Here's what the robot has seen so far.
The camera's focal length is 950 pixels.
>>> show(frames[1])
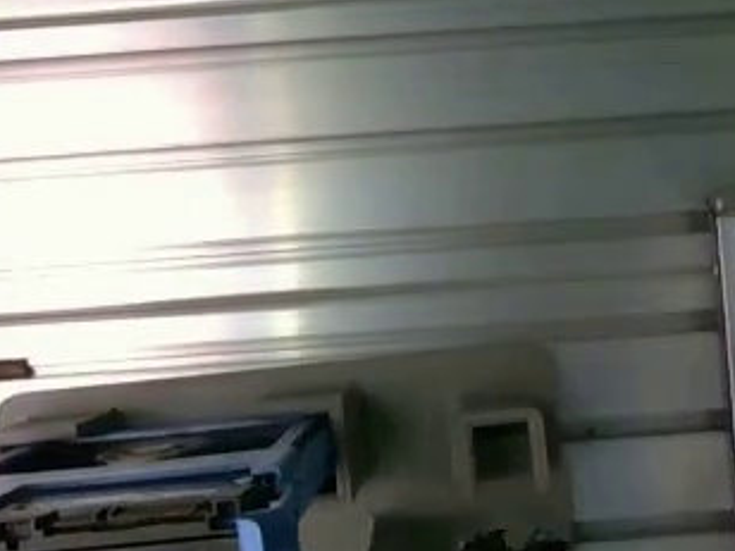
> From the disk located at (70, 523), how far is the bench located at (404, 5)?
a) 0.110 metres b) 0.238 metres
b
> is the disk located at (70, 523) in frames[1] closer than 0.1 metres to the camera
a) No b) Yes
a
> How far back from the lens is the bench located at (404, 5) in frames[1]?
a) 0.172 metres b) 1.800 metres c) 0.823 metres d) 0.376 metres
d
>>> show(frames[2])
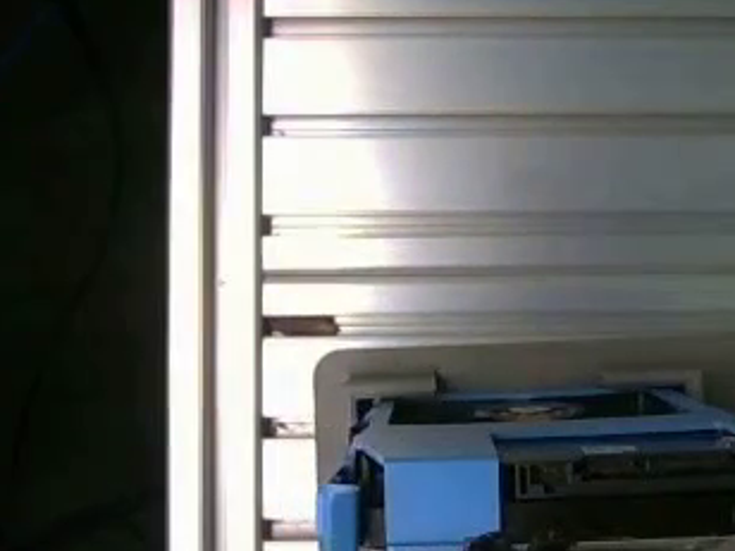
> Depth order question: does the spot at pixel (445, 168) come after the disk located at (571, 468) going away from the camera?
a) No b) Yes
b
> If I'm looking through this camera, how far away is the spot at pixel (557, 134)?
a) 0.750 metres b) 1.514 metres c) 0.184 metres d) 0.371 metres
d
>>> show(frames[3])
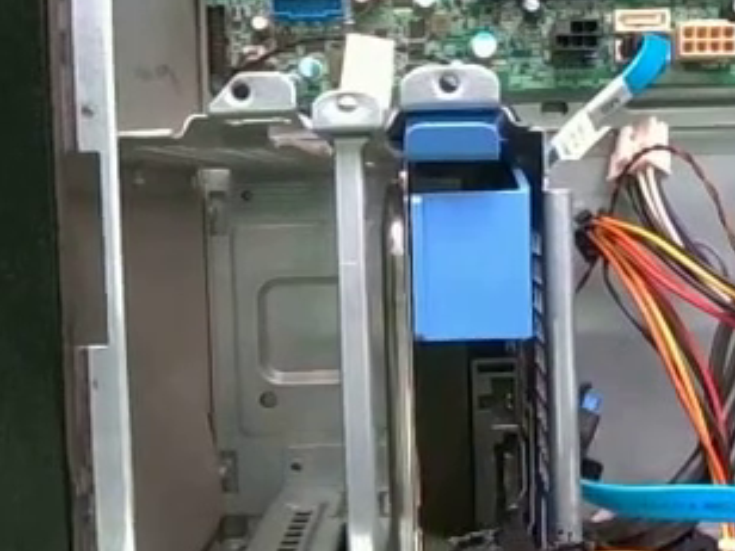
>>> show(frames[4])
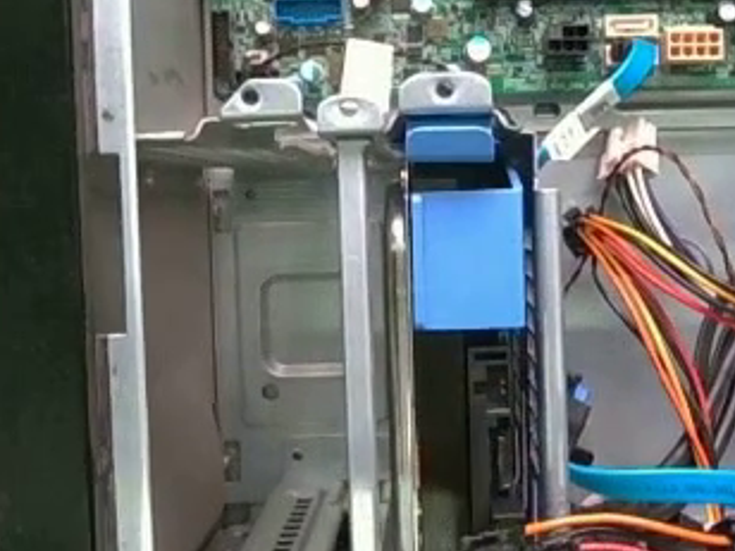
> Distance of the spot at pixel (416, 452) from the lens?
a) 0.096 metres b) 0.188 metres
b
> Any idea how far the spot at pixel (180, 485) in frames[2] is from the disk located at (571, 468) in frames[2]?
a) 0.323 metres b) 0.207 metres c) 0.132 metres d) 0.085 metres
b
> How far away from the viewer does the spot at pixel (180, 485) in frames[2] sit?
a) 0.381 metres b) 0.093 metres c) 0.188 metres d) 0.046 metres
a
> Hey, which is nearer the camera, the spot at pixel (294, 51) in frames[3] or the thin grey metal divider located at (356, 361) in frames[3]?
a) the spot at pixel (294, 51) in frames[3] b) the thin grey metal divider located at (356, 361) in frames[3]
b
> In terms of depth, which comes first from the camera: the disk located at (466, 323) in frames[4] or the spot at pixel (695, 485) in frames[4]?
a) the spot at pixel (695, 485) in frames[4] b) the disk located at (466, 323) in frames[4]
b
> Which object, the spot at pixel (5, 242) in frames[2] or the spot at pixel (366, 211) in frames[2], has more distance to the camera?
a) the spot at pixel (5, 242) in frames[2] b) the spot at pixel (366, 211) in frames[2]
a
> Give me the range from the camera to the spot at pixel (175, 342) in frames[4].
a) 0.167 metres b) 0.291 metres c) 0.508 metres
b
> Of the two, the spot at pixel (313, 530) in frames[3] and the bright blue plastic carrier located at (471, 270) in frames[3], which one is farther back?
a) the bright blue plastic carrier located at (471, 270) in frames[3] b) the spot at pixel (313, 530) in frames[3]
b
